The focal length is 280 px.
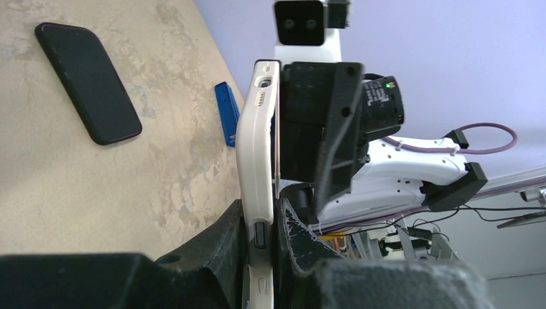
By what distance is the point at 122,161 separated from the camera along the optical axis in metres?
0.359

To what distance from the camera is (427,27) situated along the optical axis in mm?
611

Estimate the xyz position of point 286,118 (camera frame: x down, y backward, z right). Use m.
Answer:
(-0.033, -0.234, 0.008)

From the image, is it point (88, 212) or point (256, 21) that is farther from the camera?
point (256, 21)

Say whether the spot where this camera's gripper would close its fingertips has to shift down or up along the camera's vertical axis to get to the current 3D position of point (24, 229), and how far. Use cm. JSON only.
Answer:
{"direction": "down", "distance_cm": 4.1}

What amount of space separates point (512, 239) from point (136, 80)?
3375mm

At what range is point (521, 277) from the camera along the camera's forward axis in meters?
2.772

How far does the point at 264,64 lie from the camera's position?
13.1 centimetres

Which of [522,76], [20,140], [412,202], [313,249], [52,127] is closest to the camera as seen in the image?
[313,249]

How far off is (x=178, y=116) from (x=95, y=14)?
0.610 ft

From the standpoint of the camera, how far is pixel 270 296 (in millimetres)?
111

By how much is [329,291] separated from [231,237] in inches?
2.55

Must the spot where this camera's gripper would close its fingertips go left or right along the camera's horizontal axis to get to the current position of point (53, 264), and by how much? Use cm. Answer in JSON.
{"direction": "left", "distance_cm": 2.0}

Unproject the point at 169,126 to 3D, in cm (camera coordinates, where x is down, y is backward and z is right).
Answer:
(-5.1, -46.3, -18.0)

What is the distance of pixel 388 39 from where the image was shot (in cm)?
64.0

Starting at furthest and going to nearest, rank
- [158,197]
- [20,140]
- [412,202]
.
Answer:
1. [412,202]
2. [158,197]
3. [20,140]

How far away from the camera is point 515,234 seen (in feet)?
8.368

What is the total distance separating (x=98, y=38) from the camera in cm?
37.0

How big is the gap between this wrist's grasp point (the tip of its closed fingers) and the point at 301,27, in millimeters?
155

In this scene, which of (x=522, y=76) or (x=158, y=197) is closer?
(x=158, y=197)

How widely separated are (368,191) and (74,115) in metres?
0.460

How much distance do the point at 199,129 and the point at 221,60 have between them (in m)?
0.267

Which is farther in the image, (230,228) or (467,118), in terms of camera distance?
(467,118)

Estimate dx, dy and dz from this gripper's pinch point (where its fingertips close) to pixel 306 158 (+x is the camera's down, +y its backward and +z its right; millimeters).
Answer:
(-24, -88, 33)

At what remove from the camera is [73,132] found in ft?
1.028

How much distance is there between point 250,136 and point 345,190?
0.143m

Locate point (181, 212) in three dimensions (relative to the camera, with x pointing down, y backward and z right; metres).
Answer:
(0.085, -0.426, -0.148)
